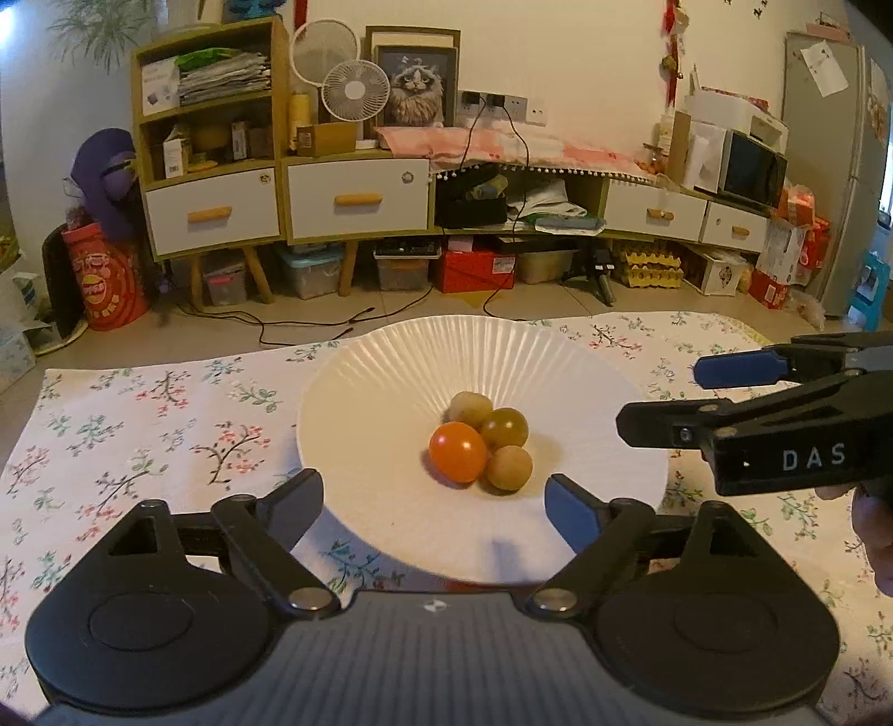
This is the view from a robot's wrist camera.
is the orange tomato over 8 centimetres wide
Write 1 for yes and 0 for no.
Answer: 0
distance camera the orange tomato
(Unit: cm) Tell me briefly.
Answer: Roughly 22.4 centimetres.
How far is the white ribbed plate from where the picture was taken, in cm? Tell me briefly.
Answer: Close to 25.5 centimetres.
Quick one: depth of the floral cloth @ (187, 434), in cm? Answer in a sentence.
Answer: That's 25.5 centimetres.
